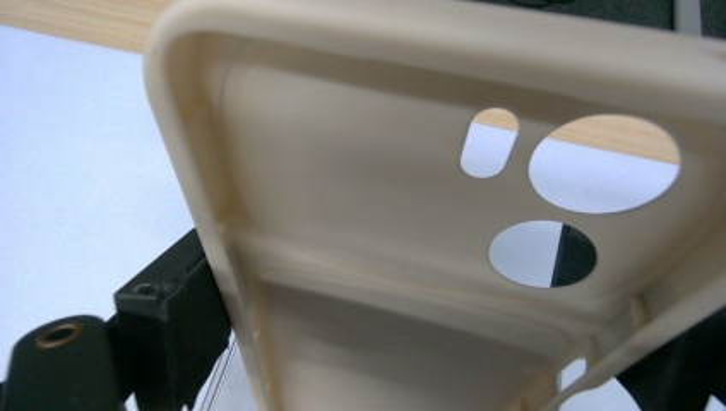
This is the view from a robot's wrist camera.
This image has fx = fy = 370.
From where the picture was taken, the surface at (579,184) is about 21.0 cm away.
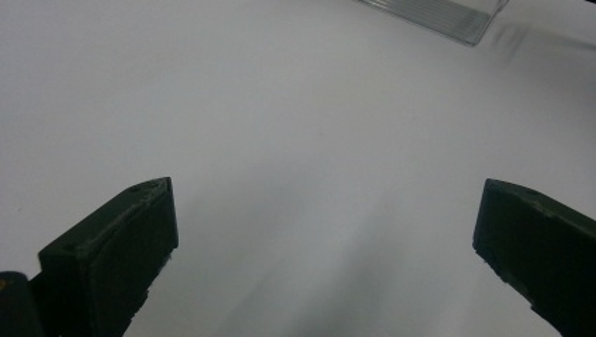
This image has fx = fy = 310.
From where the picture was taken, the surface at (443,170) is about 19.6 cm away.
